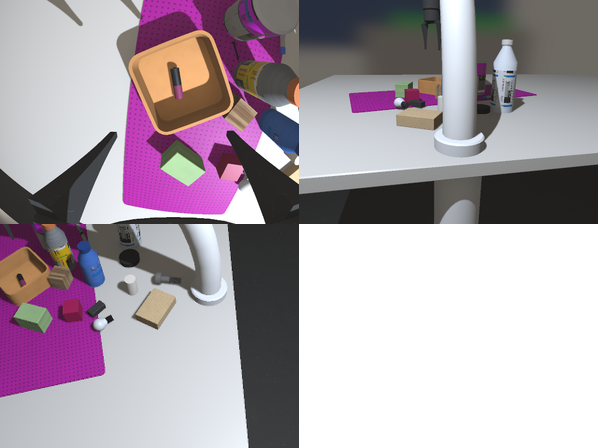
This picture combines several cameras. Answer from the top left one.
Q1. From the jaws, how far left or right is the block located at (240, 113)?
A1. Right 11.0 cm.

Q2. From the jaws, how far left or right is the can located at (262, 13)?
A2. Right 9.4 cm.

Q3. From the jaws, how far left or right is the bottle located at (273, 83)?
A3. Right 11.4 cm.

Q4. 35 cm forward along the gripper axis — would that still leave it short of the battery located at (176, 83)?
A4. No.

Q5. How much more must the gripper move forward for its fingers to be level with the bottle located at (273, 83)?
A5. 4.1 cm.

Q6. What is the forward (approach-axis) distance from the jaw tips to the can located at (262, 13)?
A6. 3.8 cm.

